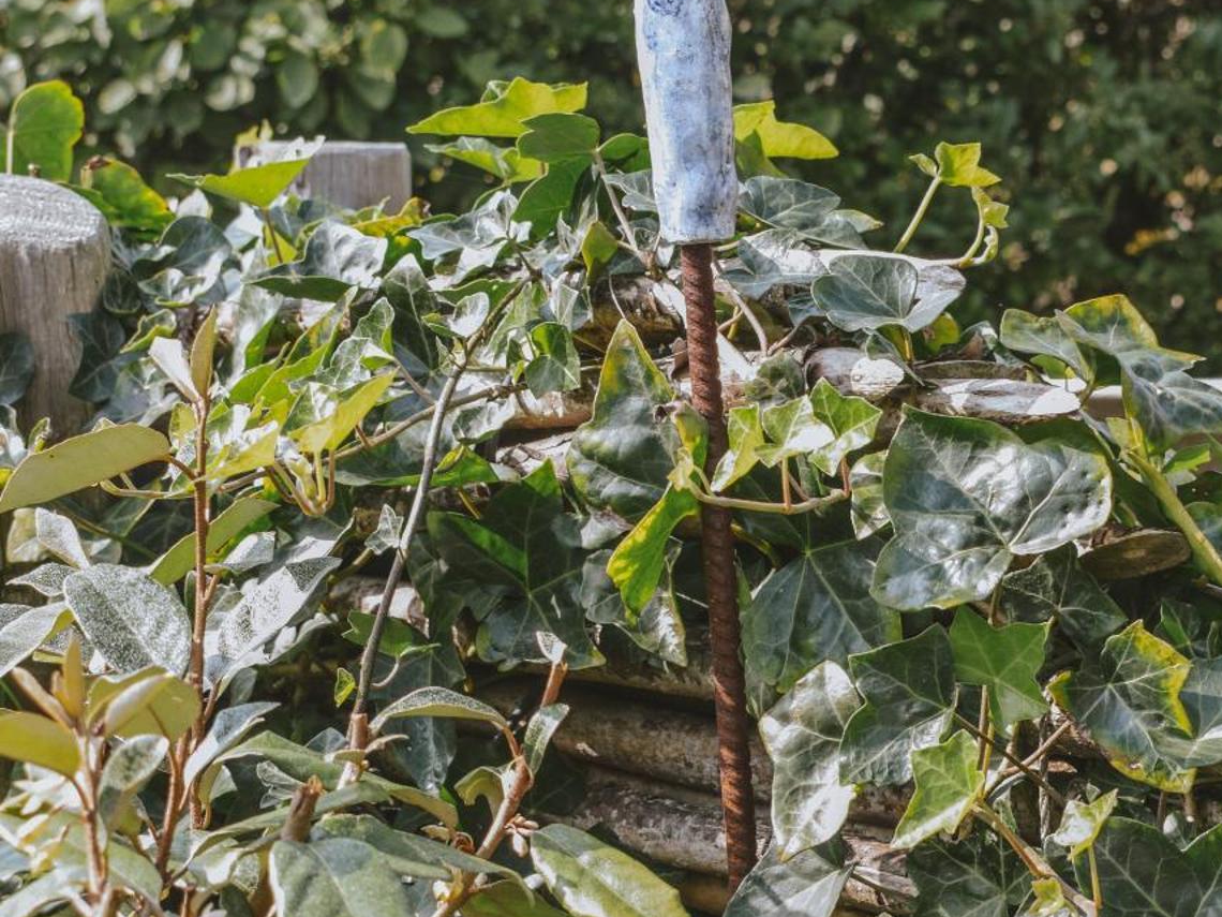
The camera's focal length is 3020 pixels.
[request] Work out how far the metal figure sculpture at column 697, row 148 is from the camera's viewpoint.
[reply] That's 1.18 m.
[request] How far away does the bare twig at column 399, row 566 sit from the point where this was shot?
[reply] I'd say 1.27 m.
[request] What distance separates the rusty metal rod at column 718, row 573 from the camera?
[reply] It's about 1.22 m away.
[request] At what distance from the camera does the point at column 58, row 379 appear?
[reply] Roughly 1.47 m.
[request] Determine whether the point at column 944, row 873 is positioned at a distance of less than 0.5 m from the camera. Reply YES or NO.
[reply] NO
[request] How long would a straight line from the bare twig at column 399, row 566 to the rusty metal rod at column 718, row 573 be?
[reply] Straight line: 0.14 m.
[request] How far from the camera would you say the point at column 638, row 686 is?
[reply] It's 1.34 m away.
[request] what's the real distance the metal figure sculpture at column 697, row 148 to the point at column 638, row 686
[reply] approx 0.26 m
